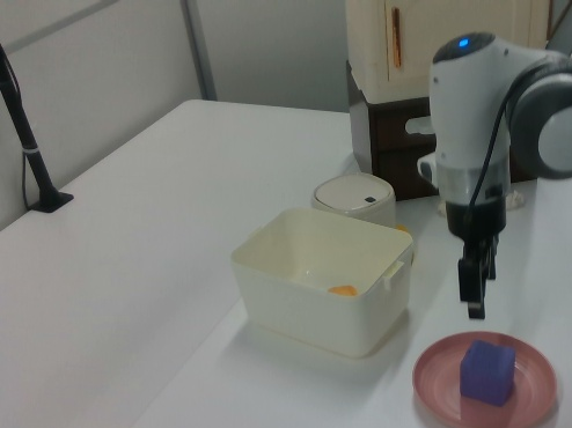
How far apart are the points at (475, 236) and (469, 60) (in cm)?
21.8
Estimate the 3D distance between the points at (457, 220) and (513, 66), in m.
0.193
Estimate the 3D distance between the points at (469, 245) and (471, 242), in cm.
0.6
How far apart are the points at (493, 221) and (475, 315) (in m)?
0.131
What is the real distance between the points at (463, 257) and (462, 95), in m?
0.224
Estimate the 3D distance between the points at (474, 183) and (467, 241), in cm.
8.5
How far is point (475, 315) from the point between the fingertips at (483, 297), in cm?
5.5
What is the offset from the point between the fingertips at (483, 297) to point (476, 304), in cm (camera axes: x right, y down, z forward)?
-1.9, 0.7, -6.1
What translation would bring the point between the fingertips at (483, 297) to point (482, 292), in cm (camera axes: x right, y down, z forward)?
-1.3, -0.9, -7.2
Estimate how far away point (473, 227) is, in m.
0.862
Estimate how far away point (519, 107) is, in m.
0.732
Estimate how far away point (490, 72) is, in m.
0.757
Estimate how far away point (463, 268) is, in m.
0.863
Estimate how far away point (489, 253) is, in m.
0.896
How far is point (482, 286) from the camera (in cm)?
89.5
